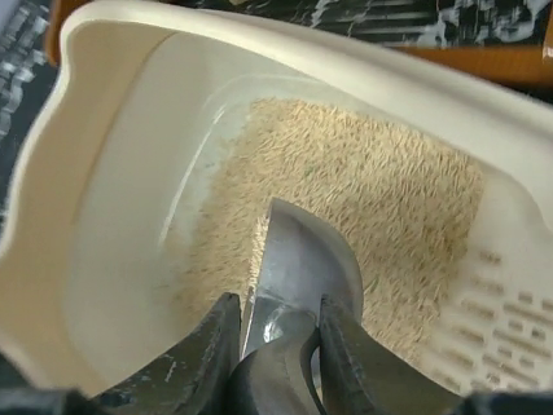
> Let me check the distance from the spot at pixel x=417, y=69 to the spot at pixel x=58, y=264. (in centimetres) Round it. Format: JSON
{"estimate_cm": 30}
> What distance separates the spot at pixel x=102, y=9 from the camera, in centimetres? Round it. Format: JSON
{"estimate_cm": 30}
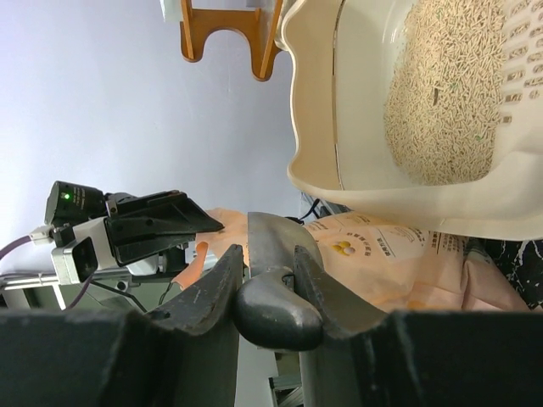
> Let me check the distance from the spot at pixel x=461, y=257 to the spot at pixel x=330, y=178. (in centimetres) Round it. Format: JSON
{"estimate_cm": 20}
> What distance separates the spot at pixel x=486, y=85 from the camera, in centimetres? Round it. Format: JSON
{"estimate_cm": 29}
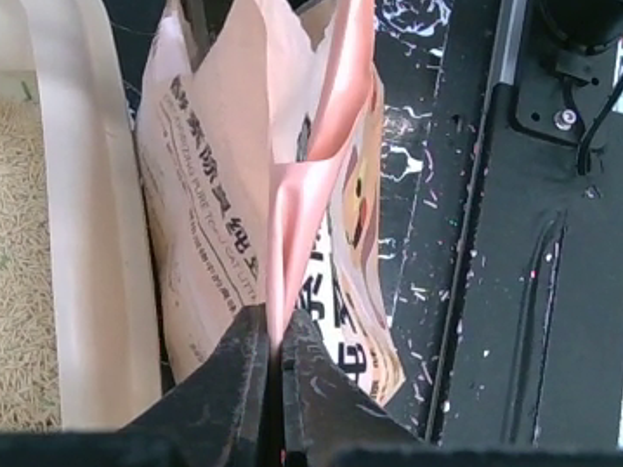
> Let me check the distance from the spot at pixel x=337, y=151 to the spot at pixel x=89, y=108. (in centimetres) Round it. Format: JSON
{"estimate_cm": 20}
> What distance separates the spot at pixel x=587, y=138 from the camera, in centimetres? Round it. Format: JSON
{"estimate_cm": 47}
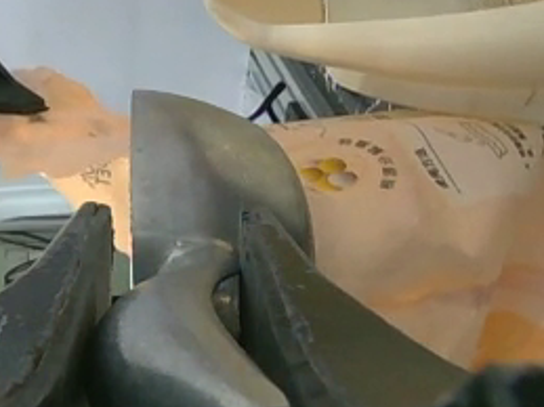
> Let me check the distance from the spot at pixel x=129, y=91 to the spot at pixel x=517, y=206. (in centimetres) Round it. Format: JSON
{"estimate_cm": 79}
> What distance separates the spot at pixel x=517, y=206 from the camera, in centimetres? Round it. Format: JSON
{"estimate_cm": 29}
